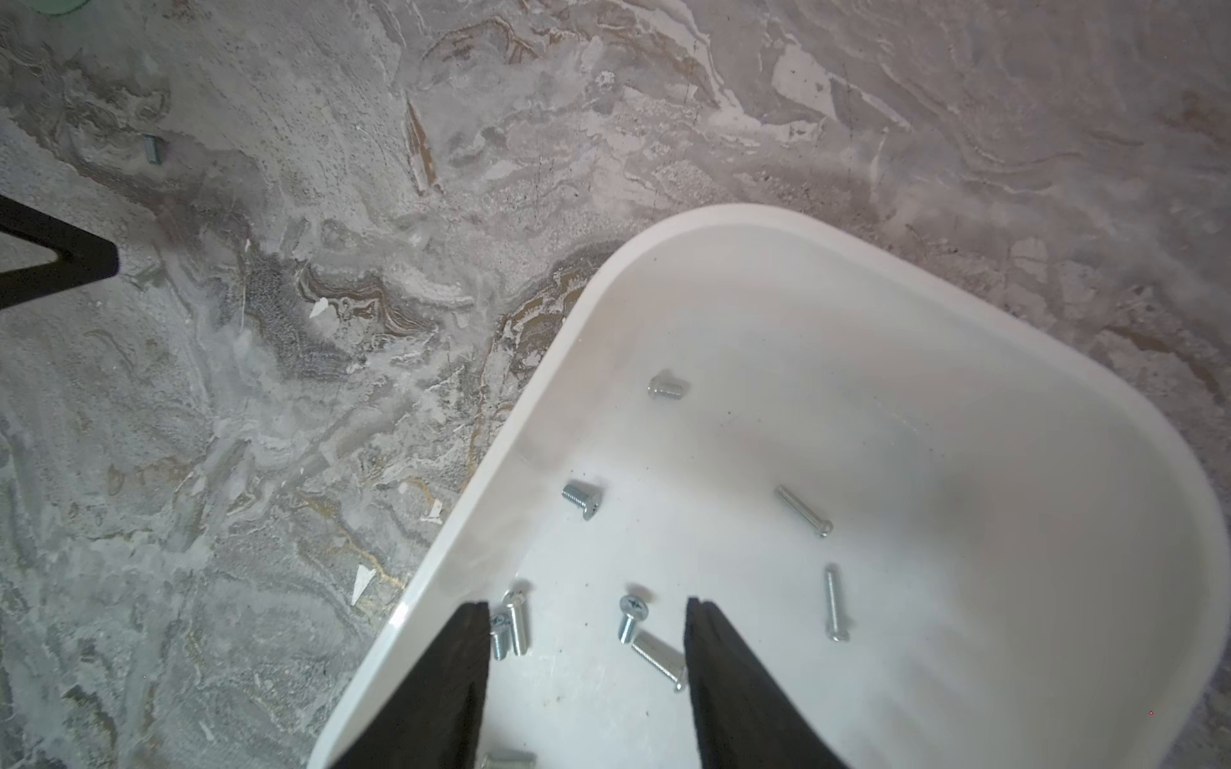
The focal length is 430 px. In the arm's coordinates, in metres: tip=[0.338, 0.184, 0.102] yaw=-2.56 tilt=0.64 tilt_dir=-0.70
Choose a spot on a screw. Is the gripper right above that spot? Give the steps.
Screw: pixel (835, 631)
Spot straight below the gripper: (637, 538)
Error right in the image ≈ 0.076 m
Error up in the image ≈ -0.028 m
Image right, in the arm's axes = (cos(yaw), sin(yaw)) = (cos(-2.56), sin(-2.56)) = (-0.836, -0.549)
Image up, in the arm's axes = (-sin(yaw), cos(yaw)) = (0.549, -0.836)
Move = error right × image right + error up × image up = 0.076 × (-0.836, -0.549) + (-0.028) × (0.549, -0.836) = (-0.079, -0.018) m
Goal = tip + move = (0.338, 0.184) + (-0.079, -0.018) = (0.259, 0.166) m
Length of the move = √((-0.079)² + (-0.018)²) = 0.081 m
Lined up (within 0.02 m)? 0.081 ≥ 0.02, so no
